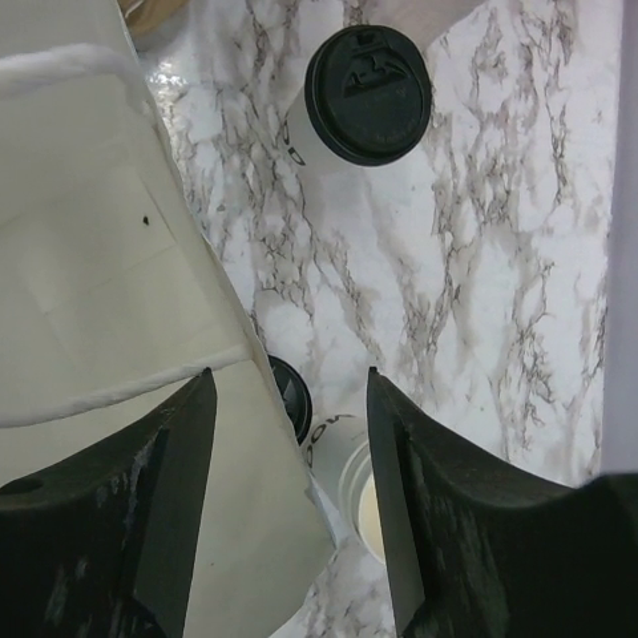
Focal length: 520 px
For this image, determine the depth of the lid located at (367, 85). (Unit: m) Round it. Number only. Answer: 0.34
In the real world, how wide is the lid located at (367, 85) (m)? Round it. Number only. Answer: 0.09
